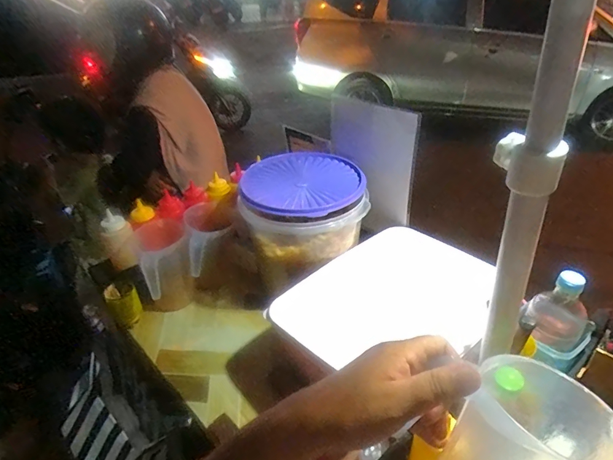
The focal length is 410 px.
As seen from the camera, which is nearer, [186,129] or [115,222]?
[115,222]

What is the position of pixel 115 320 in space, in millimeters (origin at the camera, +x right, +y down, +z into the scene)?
(-383, 183, 836)

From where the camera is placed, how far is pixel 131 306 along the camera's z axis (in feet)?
2.71

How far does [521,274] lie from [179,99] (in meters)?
1.01

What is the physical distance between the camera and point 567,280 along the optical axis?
531 millimetres

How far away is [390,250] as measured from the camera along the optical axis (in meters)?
0.79

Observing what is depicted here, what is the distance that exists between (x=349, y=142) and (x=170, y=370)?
0.56 m

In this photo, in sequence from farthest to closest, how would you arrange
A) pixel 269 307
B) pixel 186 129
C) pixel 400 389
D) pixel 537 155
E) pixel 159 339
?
pixel 186 129 → pixel 159 339 → pixel 269 307 → pixel 537 155 → pixel 400 389

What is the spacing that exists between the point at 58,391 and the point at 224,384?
0.81 metres

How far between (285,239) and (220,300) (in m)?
0.23

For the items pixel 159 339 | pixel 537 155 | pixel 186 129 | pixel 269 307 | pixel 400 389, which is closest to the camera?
pixel 400 389

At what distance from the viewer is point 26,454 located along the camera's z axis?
1.19 m

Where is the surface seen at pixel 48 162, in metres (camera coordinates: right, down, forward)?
(-0.806, -0.210, 1.325)

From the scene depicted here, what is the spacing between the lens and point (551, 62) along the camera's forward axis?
299 millimetres

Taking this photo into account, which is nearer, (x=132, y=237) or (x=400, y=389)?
(x=400, y=389)

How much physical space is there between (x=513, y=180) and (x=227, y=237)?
596 millimetres

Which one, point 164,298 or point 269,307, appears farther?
point 164,298

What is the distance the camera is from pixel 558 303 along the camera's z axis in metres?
0.55

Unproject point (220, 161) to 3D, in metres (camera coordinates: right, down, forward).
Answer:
(-0.264, -0.210, 1.288)

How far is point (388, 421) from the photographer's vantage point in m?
0.27

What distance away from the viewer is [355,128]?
83.5cm

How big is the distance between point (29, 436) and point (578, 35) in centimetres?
153.0

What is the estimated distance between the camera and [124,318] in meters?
0.83
